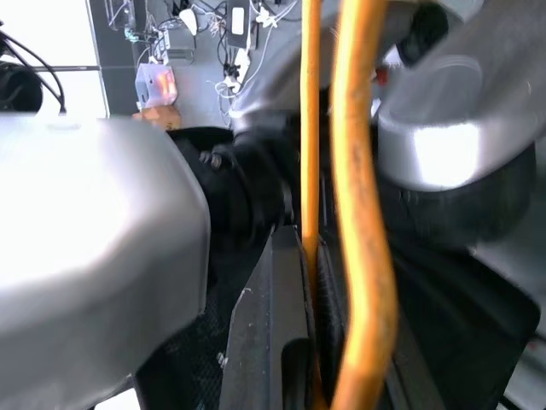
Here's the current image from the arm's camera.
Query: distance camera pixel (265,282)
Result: 73 mm.
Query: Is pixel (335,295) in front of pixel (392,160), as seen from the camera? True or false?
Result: True.
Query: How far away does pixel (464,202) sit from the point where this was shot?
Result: 210 mm.
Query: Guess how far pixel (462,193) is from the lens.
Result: 206 mm.
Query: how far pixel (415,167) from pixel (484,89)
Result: 58 mm.
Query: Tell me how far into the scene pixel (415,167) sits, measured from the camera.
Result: 214 mm.
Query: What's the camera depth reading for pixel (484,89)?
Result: 195 mm.
